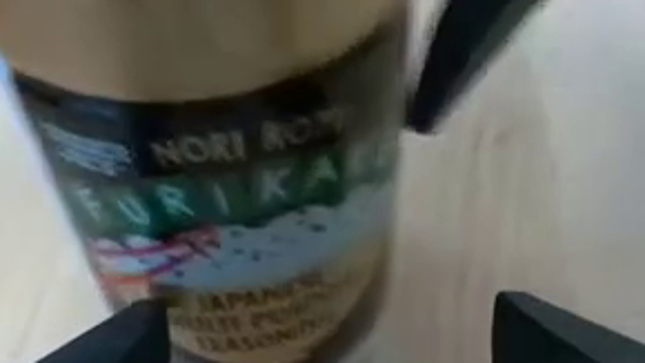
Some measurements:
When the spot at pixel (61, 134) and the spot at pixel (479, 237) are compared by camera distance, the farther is the spot at pixel (479, 237).
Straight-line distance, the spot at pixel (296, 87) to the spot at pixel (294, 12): 1.0cm.
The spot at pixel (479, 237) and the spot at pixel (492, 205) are 1.0cm apart.
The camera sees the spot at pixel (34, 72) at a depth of 8.2cm.
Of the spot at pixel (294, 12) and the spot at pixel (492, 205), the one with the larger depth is the spot at pixel (492, 205).
